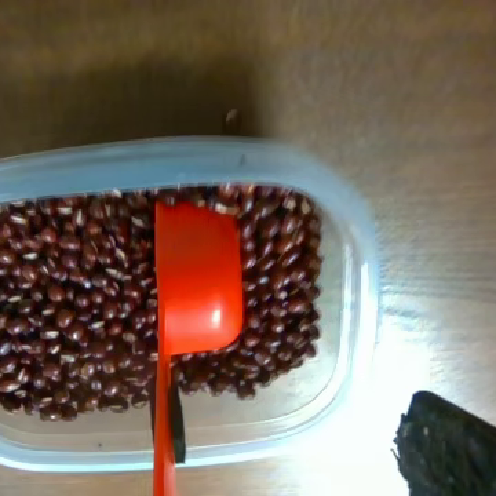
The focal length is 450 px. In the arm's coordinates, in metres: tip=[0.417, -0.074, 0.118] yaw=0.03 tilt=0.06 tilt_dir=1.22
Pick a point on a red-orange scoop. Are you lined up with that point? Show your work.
Red-orange scoop: at (196, 233)
Spot straight below the gripper: (191, 291)
Error right in the picture ≈ 0.003 m
Error up in the picture ≈ 0.017 m
Picture right, in the arm's axes = (cos(yaw), sin(yaw)) = (cos(0.03), sin(0.03)) = (1.000, 0.030)
Picture up, in the arm's axes = (-sin(yaw), cos(yaw)) = (-0.030, 1.000)
Move = error right * picture right + error up * picture up = 0.003 * (1.000, 0.030) + 0.017 * (-0.030, 1.000) = (0.002, 0.017) m
Target = tip + move = (0.417, -0.074) + (0.002, 0.017) = (0.419, -0.057) m
Distance to move = sqrt(0.002^2 + 0.017^2) = 0.017 m
Lined up (within 0.02 m)? 0.017 < 0.02, so yes
